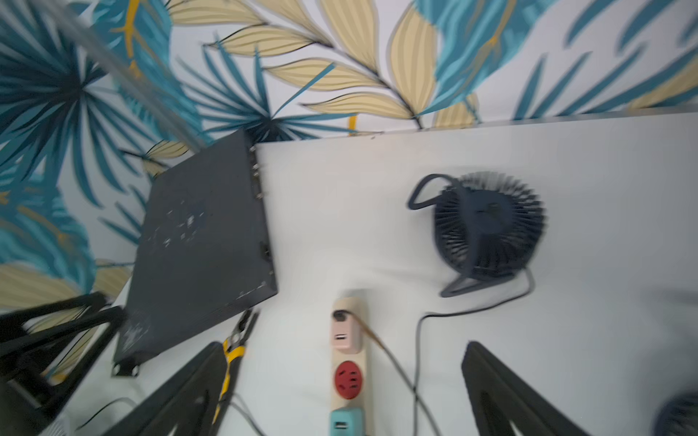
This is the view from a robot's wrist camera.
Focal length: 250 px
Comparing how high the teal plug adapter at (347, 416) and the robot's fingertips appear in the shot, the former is lower.
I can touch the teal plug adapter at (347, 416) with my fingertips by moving 0.3 cm right, 20.4 cm down and 7.9 cm forward.
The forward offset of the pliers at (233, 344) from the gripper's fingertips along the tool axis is 19.8 cm.
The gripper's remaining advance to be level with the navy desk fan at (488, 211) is 22.1 cm.
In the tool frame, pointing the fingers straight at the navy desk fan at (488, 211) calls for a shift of 18.3 cm right and 4.8 cm down.
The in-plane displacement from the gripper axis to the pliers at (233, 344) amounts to 17.6 cm left and 25.7 cm down.
